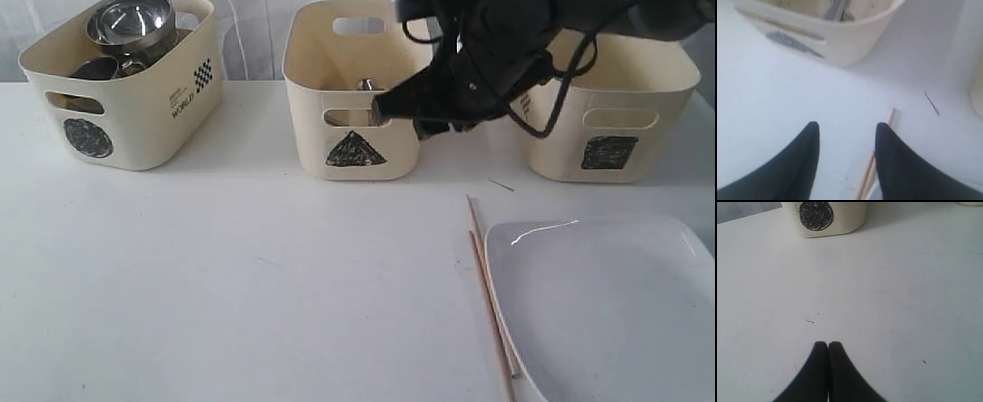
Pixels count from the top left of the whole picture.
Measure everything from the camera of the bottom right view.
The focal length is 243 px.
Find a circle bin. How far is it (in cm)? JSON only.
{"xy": [825, 210], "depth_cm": 44.8}
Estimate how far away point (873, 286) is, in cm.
35.1
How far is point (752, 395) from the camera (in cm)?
26.5
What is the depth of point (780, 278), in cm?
42.5
